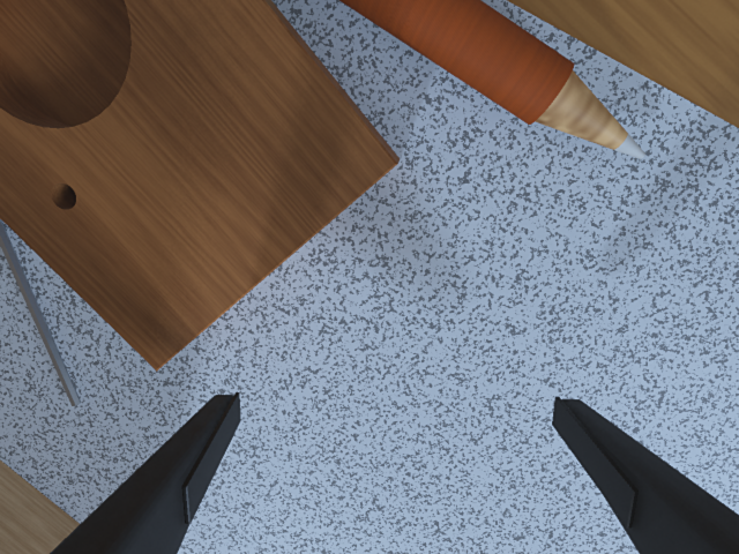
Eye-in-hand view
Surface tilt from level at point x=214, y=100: 0 deg
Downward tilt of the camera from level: 73 deg
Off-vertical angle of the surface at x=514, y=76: 71 deg
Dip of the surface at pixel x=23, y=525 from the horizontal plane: 90 deg
